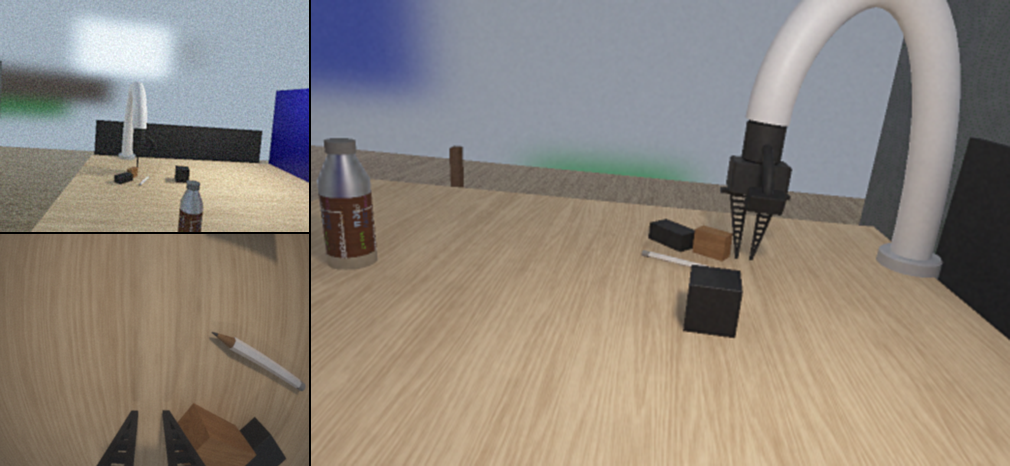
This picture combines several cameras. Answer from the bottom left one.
For my depth test, please say which of the surface at (185, 403) and the block seen at (216, 441) is the farther object.
The surface at (185, 403) is deeper.

Which object, the surface at (307, 446) or the box seen at (262, 449), has more distance to the camera?
The surface at (307, 446).

Which has more distance from the camera: the surface at (76, 387) or the surface at (308, 443)?
The surface at (308, 443) sits farther back.

Straight-line distance, the surface at (308, 443) to the box seen at (262, 449)? [centimetres]
Around 16.8 centimeters.

Tell me the distance from the viewpoint to the pencil seen at (260, 360). [centimetres]
9.4 centimeters from the camera.

Find the distance between the surface at (13, 256) and the camera. [centimetres]
It's 7.8 centimeters away.

